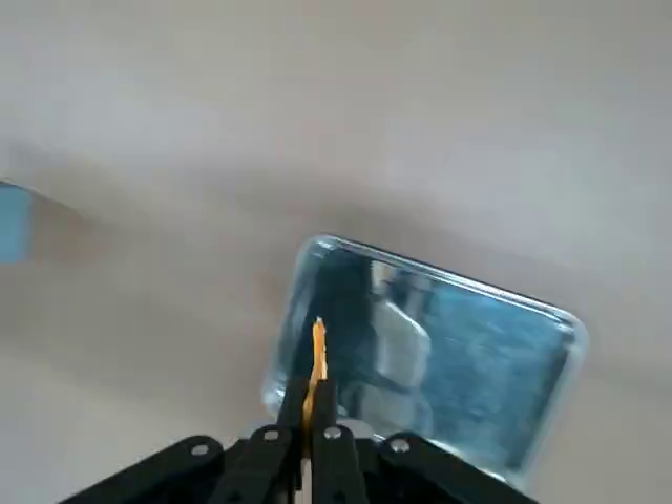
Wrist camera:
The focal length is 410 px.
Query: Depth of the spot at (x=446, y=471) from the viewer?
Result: Looks like 3.6 inches.
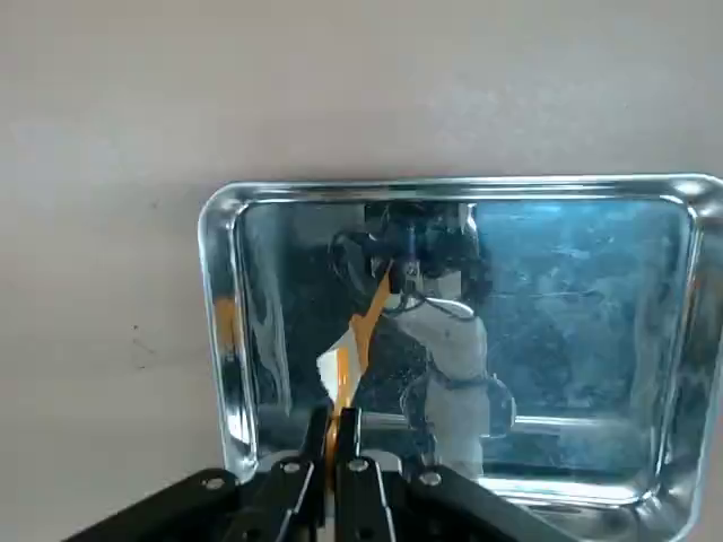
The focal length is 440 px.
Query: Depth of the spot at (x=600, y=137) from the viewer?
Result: Looks like 8.5 inches.
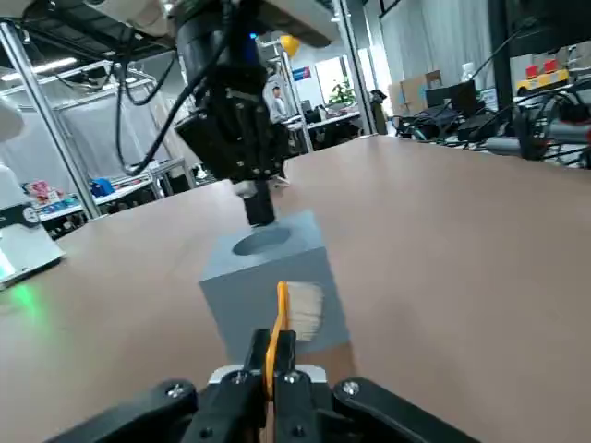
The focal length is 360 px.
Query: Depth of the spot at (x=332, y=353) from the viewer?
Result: Looks like 10.1 inches.
